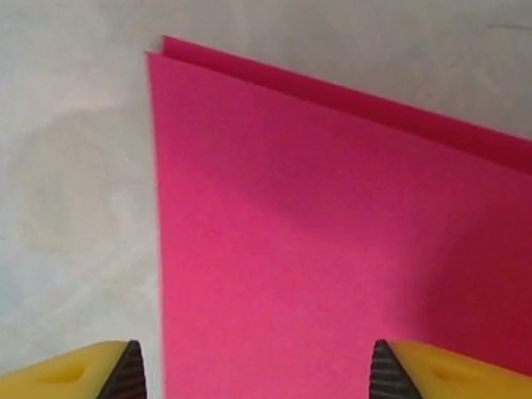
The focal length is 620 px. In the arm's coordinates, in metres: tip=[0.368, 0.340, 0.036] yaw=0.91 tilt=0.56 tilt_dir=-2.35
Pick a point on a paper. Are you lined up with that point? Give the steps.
Paper: at (326, 230)
Going straight down, the gripper lands at: (322, 296)
Error right in the picture: about 0.000 m
Error up in the picture: about 0.014 m
Picture right, in the arm's axes = (cos(yaw), sin(yaw)) = (cos(0.91), sin(0.91)) = (0.614, 0.790)
Picture up, in the arm's axes = (-sin(yaw), cos(yaw)) = (-0.790, 0.614)
Move = error right * picture right + error up * picture up = 0.000 * (0.614, 0.790) + 0.014 * (-0.790, 0.614) = (-0.011, 0.009) m
New position = tip + move = (0.368, 0.340) + (-0.011, 0.009) = (0.357, 0.349) m
Length of the move = sqrt((-0.011)^2 + 0.009^2) = 0.014 m
Lined up (within 0.02 m)? 0.014 < 0.02, so yes
